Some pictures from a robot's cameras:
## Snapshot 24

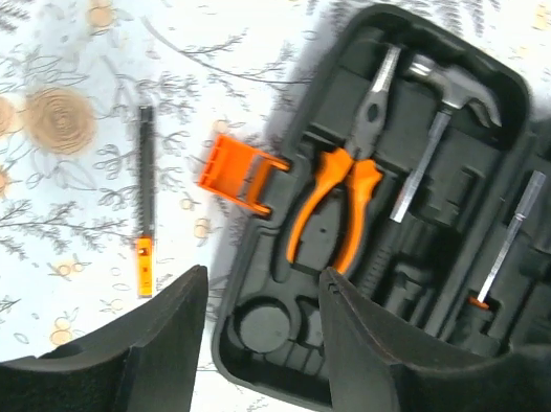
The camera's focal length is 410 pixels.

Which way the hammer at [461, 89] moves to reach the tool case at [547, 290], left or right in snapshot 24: right.
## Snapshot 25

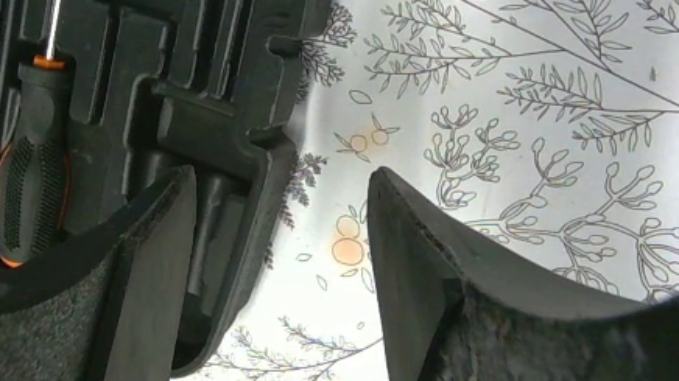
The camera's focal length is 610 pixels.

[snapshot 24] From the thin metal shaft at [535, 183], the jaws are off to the left as seen in the photo.
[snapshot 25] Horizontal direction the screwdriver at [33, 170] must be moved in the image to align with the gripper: right.
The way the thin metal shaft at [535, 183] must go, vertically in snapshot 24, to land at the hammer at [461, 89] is up.
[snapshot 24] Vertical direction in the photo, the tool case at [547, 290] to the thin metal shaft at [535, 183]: up.
